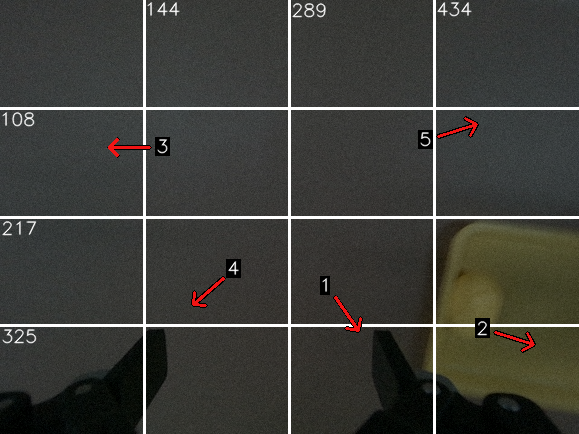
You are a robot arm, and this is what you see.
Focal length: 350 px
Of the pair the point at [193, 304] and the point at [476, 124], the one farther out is the point at [193, 304].
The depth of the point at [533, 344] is 20.6 inches.
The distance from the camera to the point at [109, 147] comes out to 21.5 inches.
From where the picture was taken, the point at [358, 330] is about 21.7 inches away.
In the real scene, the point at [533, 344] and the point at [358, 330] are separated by 10.2 inches, point to point.
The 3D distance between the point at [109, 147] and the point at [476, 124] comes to 21.4 inches.
